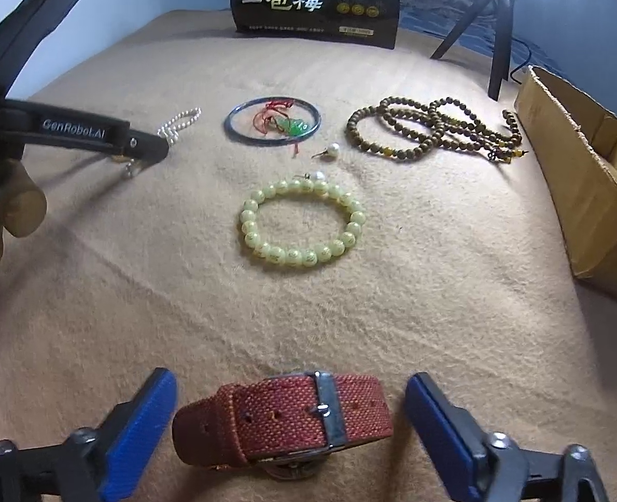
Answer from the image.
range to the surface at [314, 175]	18.0 cm
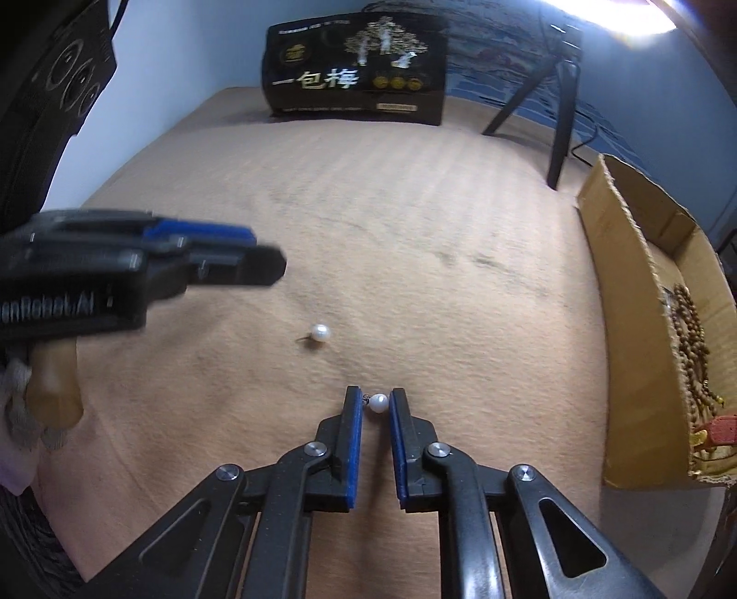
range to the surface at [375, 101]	27.0 cm
